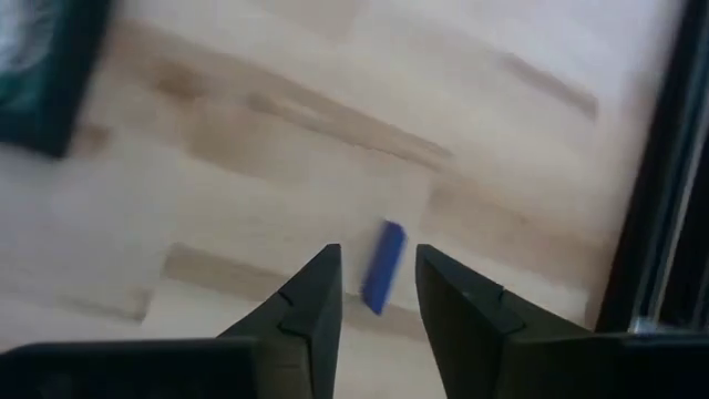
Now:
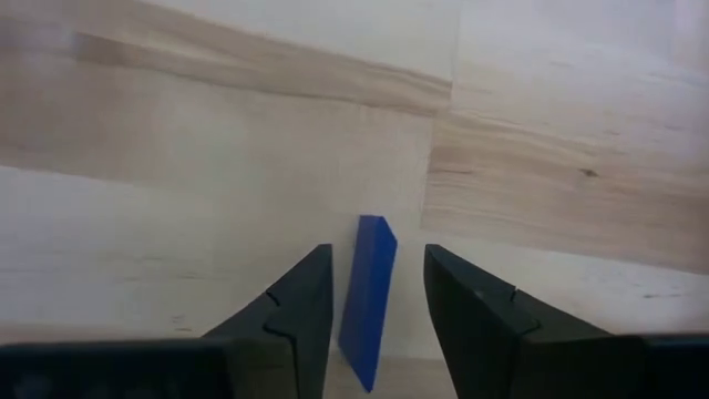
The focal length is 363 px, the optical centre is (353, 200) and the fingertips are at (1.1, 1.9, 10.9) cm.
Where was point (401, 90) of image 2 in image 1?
[421, 152]
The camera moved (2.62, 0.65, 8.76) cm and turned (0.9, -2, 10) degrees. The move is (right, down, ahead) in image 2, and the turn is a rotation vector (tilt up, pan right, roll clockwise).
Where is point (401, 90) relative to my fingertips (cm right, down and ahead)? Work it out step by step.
Match in image 1: (421, 152)
Lens distortion: small
Without the rotation = (421, 152) rotated by (-0.9, 2, -10) degrees = (425, 145)
Disparity in y = 145 - 90 = 55 px
Pixels from centre = 145 - 200 = -55 px
Depth = (focal length * move down - pixels from centre * move ahead) / disparity = (363 * 0.65 - (-55) * 8.76) / 55 = (235.95 - (-481.8)) / 55 = 717.75 / 55 = 13.1 cm
Right of the camera = (x - centre x) * depth / focal length = (401 - 353) * 13.1 / 363 = 1.7 cm
Down from the camera = (y - centre y) * depth / focal length = (90 - 200) * 13.1 / 363 = -4.0 cm
Offset = (right, down, depth) - fingertips = (1.7, -4.0, 13.1) - (1.1, 1.9, 10.9) = (0.6, -5.9, 2.2) cm
If I closed now, would that point be between the fingertips? no
